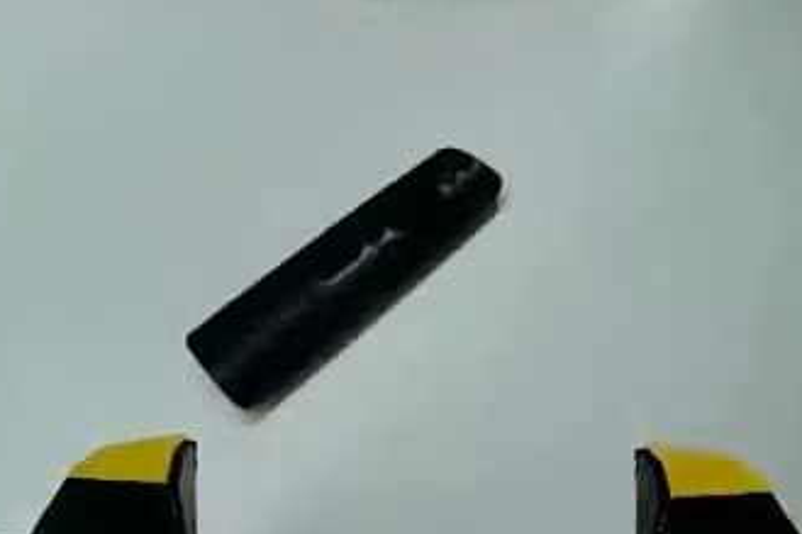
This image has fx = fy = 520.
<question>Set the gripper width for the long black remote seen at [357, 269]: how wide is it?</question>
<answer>It's about 1.5 inches across.</answer>
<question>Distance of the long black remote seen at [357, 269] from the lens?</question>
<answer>The long black remote seen at [357, 269] sits about 7.7 inches away.</answer>
